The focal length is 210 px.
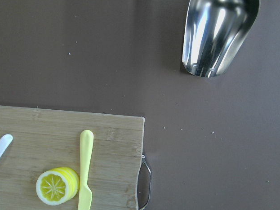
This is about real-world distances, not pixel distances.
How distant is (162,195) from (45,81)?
0.926 feet

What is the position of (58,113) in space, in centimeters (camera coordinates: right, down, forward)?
(-13.6, 1.4, 35.0)

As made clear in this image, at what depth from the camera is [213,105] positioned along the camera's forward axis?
0.340 metres

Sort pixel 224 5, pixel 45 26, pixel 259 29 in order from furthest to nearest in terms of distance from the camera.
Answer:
pixel 45 26, pixel 259 29, pixel 224 5

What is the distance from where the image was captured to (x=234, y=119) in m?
0.338

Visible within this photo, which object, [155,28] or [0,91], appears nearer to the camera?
[155,28]

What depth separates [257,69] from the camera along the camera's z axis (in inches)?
12.99

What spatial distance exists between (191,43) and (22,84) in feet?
0.980

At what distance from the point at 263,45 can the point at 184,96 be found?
0.147m

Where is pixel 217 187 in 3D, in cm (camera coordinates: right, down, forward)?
(13.0, 13.7, 34.6)

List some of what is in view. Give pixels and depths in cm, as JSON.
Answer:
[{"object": "metal scoop", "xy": [218, 34], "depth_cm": 31.2}]

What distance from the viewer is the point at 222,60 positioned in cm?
31.8

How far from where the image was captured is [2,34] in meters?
0.367

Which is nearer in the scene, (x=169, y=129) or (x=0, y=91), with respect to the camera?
(x=169, y=129)

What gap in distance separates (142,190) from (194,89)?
0.195 m

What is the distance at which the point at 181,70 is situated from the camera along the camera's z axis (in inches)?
13.44

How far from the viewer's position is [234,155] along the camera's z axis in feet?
1.119

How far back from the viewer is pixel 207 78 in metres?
0.338
